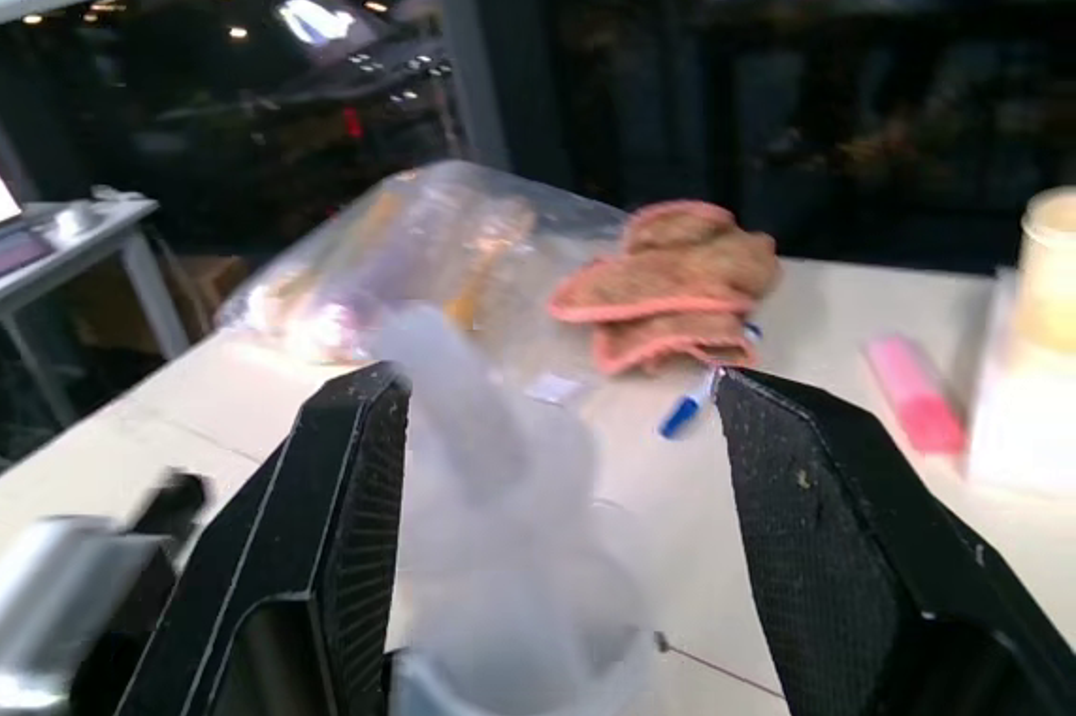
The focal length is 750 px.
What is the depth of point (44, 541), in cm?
14.5
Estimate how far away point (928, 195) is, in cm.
96.2
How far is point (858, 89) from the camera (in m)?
0.936
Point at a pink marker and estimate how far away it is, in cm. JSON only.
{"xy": [914, 389], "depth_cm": 44.5}
